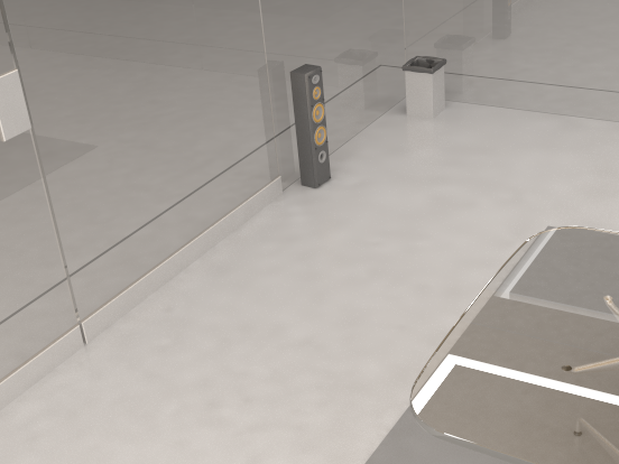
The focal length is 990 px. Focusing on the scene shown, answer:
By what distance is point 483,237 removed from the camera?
521cm

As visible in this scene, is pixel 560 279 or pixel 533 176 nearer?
pixel 560 279

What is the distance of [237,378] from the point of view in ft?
14.1

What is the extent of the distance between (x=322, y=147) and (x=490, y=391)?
3.17m

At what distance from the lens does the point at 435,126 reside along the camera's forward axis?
662cm

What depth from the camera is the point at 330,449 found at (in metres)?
3.81

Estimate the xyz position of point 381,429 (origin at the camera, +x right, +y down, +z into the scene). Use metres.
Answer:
(0.29, 0.78, 3.89)

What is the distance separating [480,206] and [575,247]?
6.42 ft

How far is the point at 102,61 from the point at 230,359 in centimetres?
142

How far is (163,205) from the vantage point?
4954 millimetres

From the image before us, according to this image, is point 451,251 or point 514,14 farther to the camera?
point 514,14

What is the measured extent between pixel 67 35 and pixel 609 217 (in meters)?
2.91

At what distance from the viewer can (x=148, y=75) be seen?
4.69 metres

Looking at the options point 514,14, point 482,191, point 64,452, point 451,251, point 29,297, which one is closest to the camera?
point 64,452

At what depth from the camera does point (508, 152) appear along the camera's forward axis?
242 inches

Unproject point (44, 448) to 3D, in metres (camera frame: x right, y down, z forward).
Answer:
(-1.05, 0.86, 3.98)

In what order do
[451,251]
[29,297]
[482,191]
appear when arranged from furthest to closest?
[482,191] → [451,251] → [29,297]

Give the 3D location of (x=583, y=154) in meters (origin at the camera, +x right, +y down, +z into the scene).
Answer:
(1.68, -0.48, 6.03)

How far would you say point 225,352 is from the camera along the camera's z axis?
4.47 meters

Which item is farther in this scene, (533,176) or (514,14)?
(514,14)

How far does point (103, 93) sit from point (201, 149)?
2.60 ft

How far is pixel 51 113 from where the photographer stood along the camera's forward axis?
421 centimetres

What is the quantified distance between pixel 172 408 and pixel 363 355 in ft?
2.81
